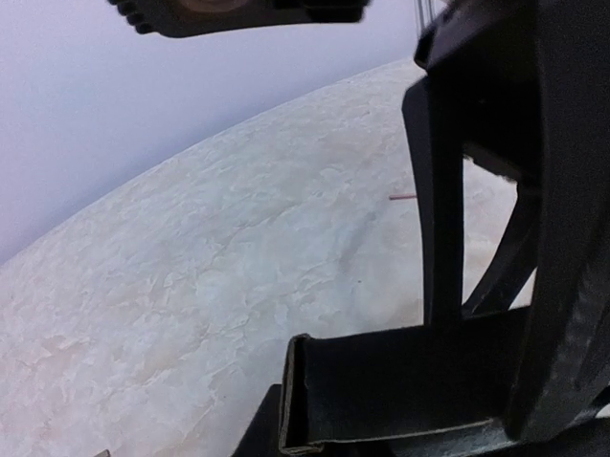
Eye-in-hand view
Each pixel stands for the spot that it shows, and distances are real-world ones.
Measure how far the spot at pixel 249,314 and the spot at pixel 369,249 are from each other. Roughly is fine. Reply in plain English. Straight-line distance, the spot at pixel 249,314 to the spot at pixel 369,249: 83 mm.
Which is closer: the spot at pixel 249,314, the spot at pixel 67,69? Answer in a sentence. Comparing the spot at pixel 249,314 and the spot at pixel 67,69, the smaller distance from the camera belongs to the spot at pixel 249,314.
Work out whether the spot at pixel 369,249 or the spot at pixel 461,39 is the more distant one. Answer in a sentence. For the spot at pixel 369,249 versus the spot at pixel 461,39, the deeper object is the spot at pixel 369,249.
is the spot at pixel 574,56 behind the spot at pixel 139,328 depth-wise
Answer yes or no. no
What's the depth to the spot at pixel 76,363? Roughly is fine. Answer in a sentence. From the lens, the spot at pixel 76,363 is about 176 mm away.
